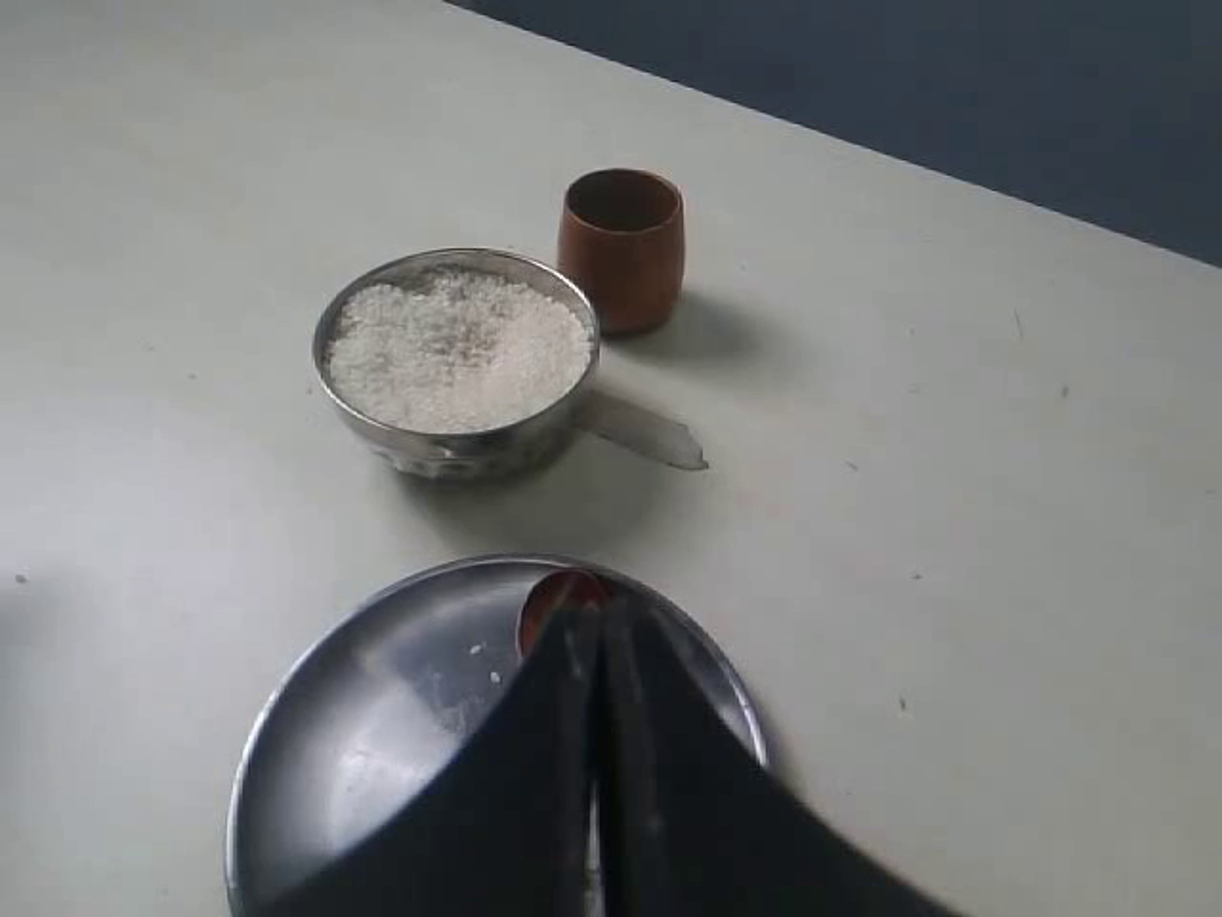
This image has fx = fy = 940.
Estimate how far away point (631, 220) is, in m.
0.561
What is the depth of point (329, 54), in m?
0.799
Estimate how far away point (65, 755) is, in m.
0.376
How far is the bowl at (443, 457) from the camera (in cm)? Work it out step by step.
Physical size ≈ 13.3 cm
Opposite edges: (316, 363), (596, 363)
Size in pixels = 596 - 316 = 280 px
Distance from the camera = focal length · physical size / size in pixels = 940 · 13.3 / 280 = 44.6 cm
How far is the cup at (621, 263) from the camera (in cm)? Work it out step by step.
Physical size ≈ 9.5 cm
Opposite edges: (621, 169), (621, 333)
Size in pixels = 333 - 169 = 164 px
Distance from the camera = focal length · physical size / size in pixels = 940 · 9.5 / 164 = 54.5 cm
